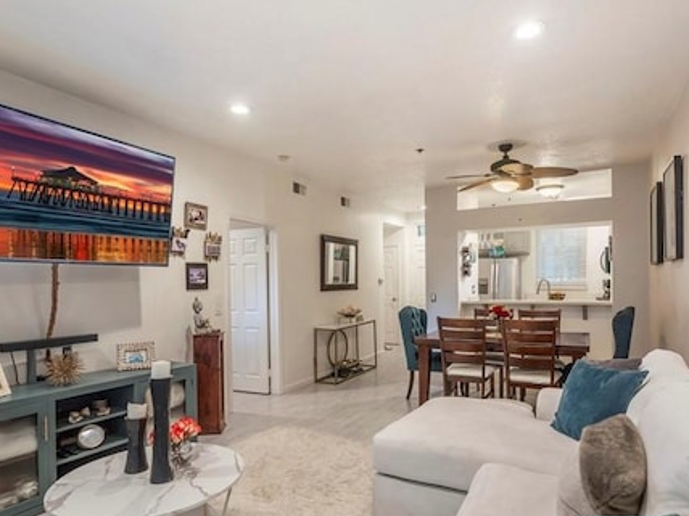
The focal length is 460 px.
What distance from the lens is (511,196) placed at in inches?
270

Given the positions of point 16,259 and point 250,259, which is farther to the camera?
point 250,259

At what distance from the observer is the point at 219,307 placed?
4494 millimetres

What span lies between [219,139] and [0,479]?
9.78 feet

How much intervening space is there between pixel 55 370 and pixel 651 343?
5813 mm

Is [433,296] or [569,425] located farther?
[433,296]

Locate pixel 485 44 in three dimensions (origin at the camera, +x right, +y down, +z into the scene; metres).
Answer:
(0.78, -1.18, 2.50)

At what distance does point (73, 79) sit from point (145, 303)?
1.70 meters

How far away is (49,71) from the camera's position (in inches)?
116

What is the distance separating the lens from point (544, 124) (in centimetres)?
388

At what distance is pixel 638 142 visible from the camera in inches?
172

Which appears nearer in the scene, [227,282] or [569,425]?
[569,425]

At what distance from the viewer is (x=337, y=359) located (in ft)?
20.9

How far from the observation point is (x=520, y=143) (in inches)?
175

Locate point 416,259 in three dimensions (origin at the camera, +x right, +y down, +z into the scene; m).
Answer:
(1.45, 0.04, 9.03)

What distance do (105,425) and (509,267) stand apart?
703 centimetres

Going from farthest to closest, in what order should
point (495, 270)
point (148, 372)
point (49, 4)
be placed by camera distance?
point (495, 270), point (148, 372), point (49, 4)

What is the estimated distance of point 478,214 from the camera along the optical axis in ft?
20.4

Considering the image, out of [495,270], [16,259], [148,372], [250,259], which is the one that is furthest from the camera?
[495,270]

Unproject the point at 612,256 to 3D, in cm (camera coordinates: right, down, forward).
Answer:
(326, -2, 539)

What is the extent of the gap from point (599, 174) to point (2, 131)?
6.05m

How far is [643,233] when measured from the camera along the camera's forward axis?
526 centimetres

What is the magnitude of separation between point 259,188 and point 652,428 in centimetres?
431
